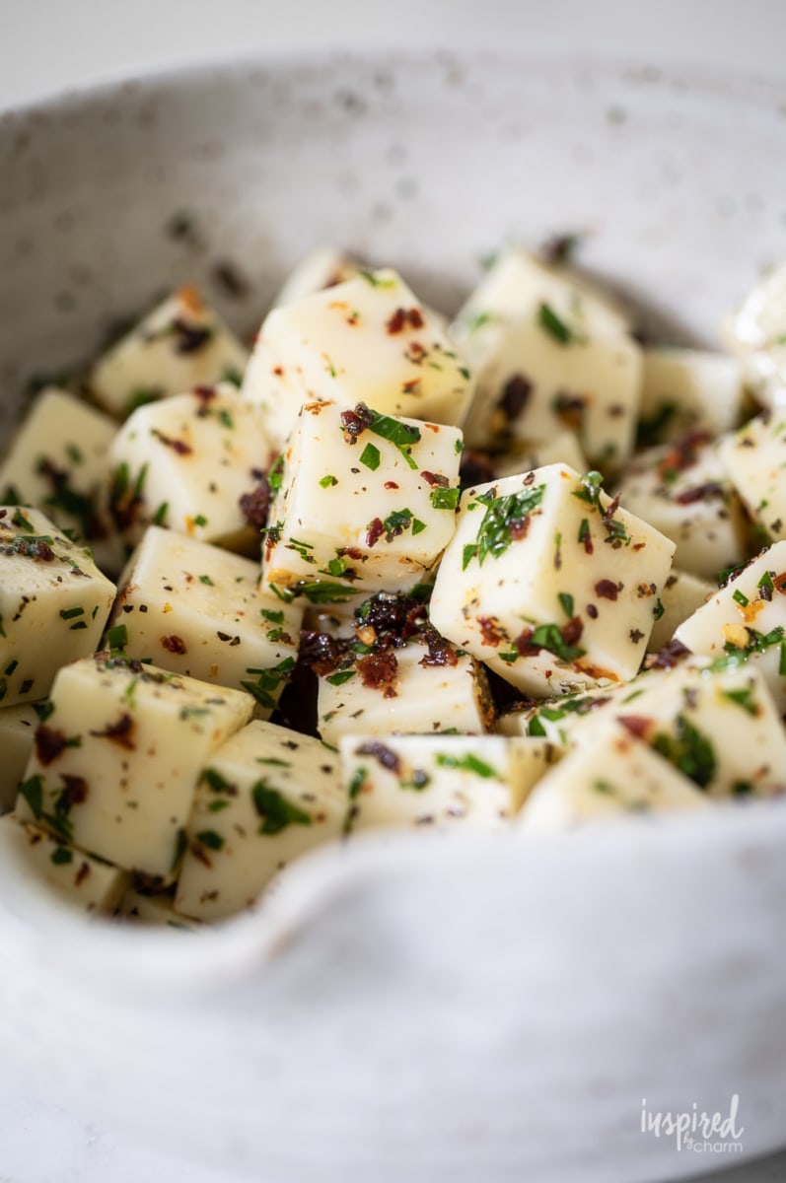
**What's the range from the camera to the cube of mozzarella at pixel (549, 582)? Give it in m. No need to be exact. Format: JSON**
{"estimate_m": 0.17}

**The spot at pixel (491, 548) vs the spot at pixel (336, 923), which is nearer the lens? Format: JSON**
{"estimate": "spot at pixel (336, 923)"}

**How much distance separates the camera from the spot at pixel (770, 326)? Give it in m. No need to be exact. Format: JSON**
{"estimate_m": 0.21}

